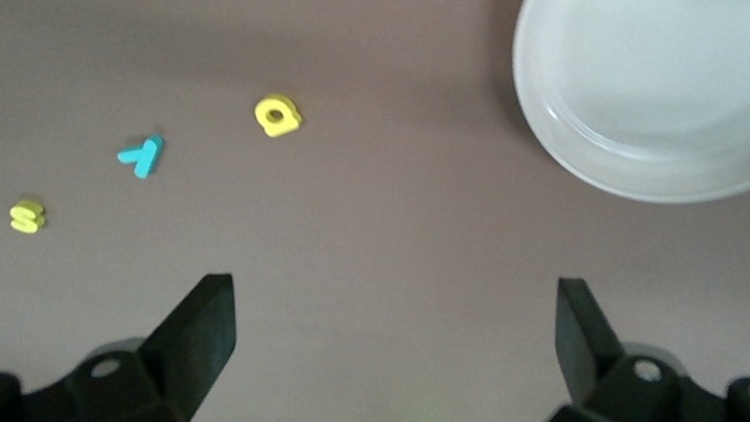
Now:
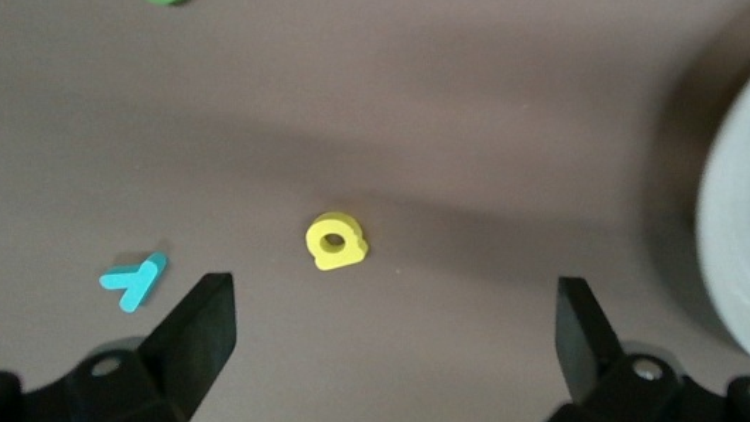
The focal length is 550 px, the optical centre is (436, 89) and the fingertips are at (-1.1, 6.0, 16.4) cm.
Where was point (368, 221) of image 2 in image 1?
[298, 96]
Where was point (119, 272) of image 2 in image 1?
[130, 150]
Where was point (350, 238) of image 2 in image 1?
[287, 112]
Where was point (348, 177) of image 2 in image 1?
[279, 66]
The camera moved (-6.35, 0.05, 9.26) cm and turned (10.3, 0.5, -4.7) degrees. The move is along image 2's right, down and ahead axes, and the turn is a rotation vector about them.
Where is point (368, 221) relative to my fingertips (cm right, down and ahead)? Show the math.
Same point in image 1: (298, 96)
Lens distortion: small
With the camera's turn undone = (298, 96) rotated by (-10.3, -0.5, 4.7) degrees = (286, 184)
Disparity in x = 286 - 368 = -82 px
Pixels from centre = 286 - 436 = -150 px
Depth = (focal length * move right - pixels from centre * move ahead) / disparity = (550 * (-6.35) - (-150) * 9.26) / (-82) = (-3492.5 - (-1389)) / (-82) = -2103.5 / (-82) = 25.7 cm
Right of the camera = (x - centre x) * depth / focal length = (368 - 436) * 25.7 / 550 = -3.2 cm
Down from the camera = (y - centre y) * depth / focal length = (221 - 89) * 25.7 / 550 = 6.2 cm
Offset = (right, down, depth) - fingertips = (-3.2, 6.2, 25.7) - (-1.1, 6.0, 16.4) = (-2.1, 0.2, 9.3) cm
Would the fingertips close on that exact spot? no
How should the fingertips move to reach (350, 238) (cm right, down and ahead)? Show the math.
Same point in image 1: (287, 112)
Lens distortion: small
With the camera's turn undone = (287, 112) rotated by (-10.3, -0.5, 4.7) degrees = (273, 200)
Disparity in x = 273 - 350 = -77 px
Pixels from centre = 273 - 436 = -163 px
Depth = (focal length * move right - pixels from centre * move ahead) / disparity = (550 * (-6.35) - (-163) * 9.26) / (-77) = (-3492.5 - (-1509.38)) / (-77) = -1983.12 / (-77) = 25.8 cm
Right of the camera = (x - centre x) * depth / focal length = (350 - 436) * 25.8 / 550 = -4.0 cm
Down from the camera = (y - centre y) * depth / focal length = (238 - 89) * 25.8 / 550 = 7.0 cm
Offset = (right, down, depth) - fingertips = (-4.0, 7.0, 25.8) - (-1.1, 6.0, 16.4) = (-2.9, 1.0, 9.4) cm
Would the fingertips close on that exact spot? no
